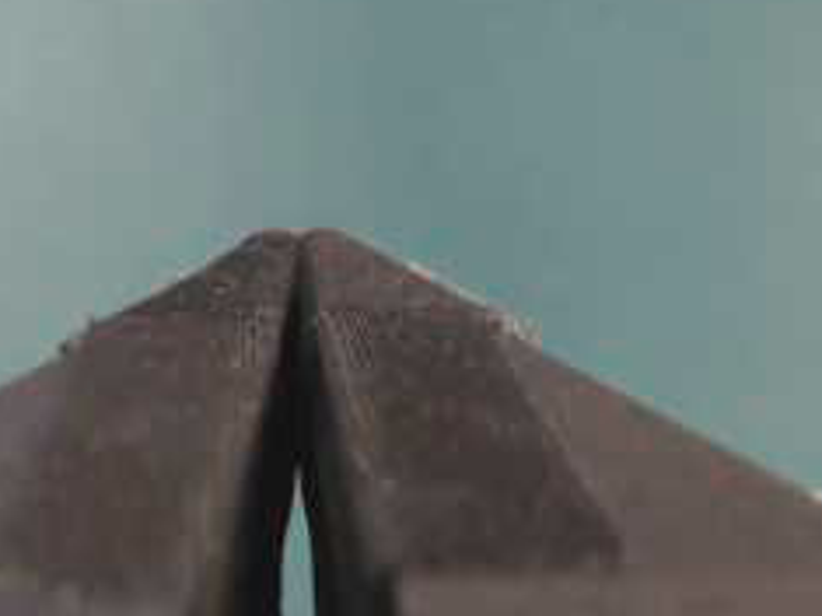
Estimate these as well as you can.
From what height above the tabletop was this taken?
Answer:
The camera is at 267 mm.
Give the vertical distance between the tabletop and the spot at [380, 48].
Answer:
It's 0 mm up.
